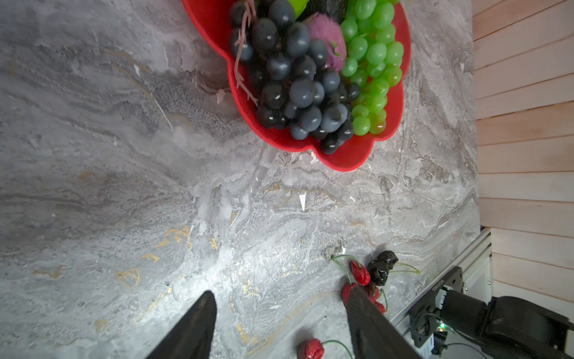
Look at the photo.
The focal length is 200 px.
Q1. the purple-pink wrinkled ball at <323, 27> less than 30 cm from the end effector fingertips
A1. yes

Q2. the red fruit bowl at <208, 13> less than 26 cm from the end effector fingertips
A2. yes

